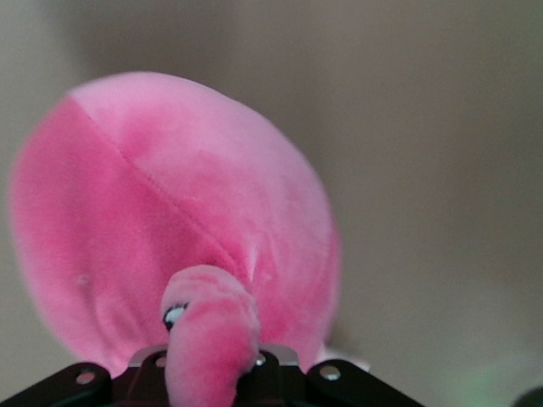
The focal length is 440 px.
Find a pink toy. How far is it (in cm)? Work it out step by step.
Position in the image: (164, 204)
Edges: (71, 348), (282, 136)
Size in pixels = sqrt((282 - 71)**2 + (348 - 136)**2) = 299 px
Physical size ~ 13.3 cm
Depth = focal length * physical size / size in pixels = 440 * 13.3 / 299 = 19.6 cm
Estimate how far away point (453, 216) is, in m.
0.573
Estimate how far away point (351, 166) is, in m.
0.490
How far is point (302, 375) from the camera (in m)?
0.118
